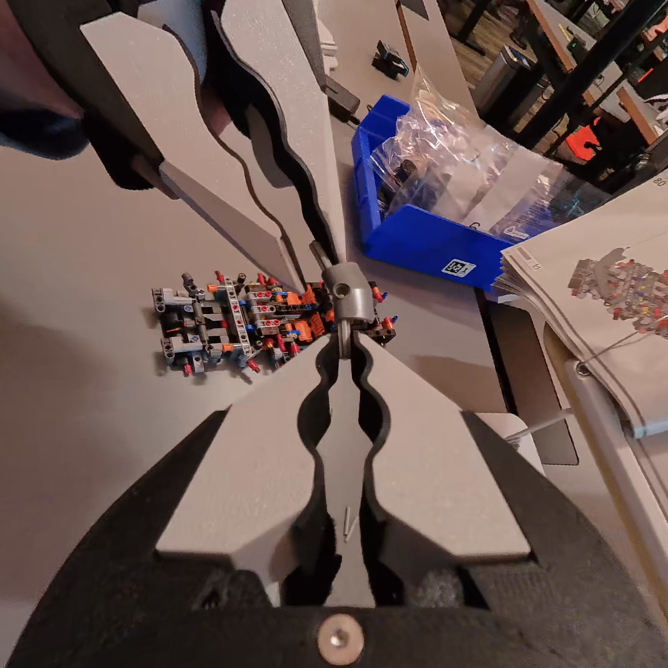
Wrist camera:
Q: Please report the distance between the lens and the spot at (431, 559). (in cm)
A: 6.1 centimeters.
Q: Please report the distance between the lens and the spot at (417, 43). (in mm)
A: 1021 millimeters.
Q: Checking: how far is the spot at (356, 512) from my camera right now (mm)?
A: 344 millimeters.
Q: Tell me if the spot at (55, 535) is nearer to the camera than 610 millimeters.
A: Yes.
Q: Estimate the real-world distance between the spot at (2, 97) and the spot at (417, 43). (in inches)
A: 42.2 inches.
